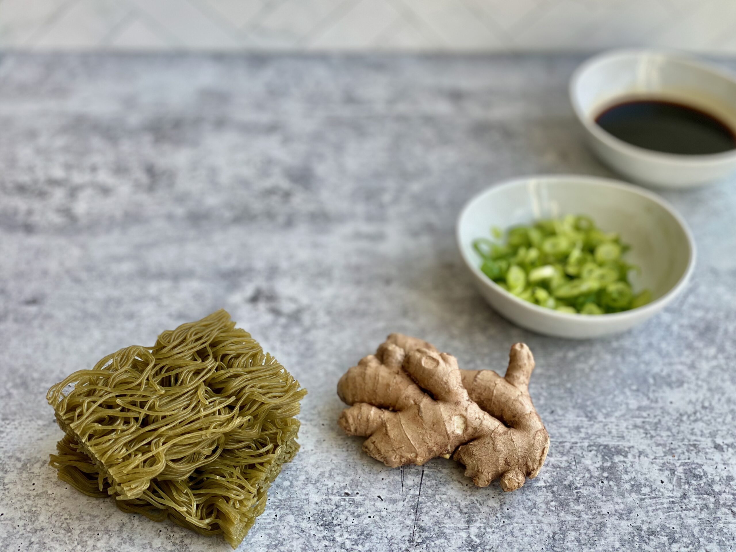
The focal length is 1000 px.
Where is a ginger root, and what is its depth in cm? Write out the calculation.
Pixel: (444, 411)
Opposite edges: (338, 382), (547, 439)
Apparent size = √((547 − 338)² + (439 − 382)²) = 217 px
Physical size ≈ 9.3 cm
Depth = focal length × physical size ÷ apparent size = 1000 × 9.3 ÷ 217 = 42.9 cm
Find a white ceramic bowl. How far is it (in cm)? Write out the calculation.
Pixel: (609, 215)
Opposite edges: (457, 228), (693, 259)
Apparent size = √((693 − 457)² + (259 − 228)²) = 238 px
Physical size ≈ 12.3 cm
Depth = focal length × physical size ÷ apparent size = 1000 × 12.3 ÷ 238 = 51.7 cm
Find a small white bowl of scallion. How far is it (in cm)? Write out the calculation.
Pixel: (574, 252)
Opposite edges: (459, 241), (693, 266)
Apparent size = √((693 − 459)² + (266 − 241)²) = 235 px
Physical size ≈ 11.9 cm
Depth = focal length × physical size ÷ apparent size = 1000 × 11.9 ÷ 235 = 50.6 cm
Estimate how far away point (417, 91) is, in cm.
64.9
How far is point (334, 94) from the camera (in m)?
0.642
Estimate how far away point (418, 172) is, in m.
0.585
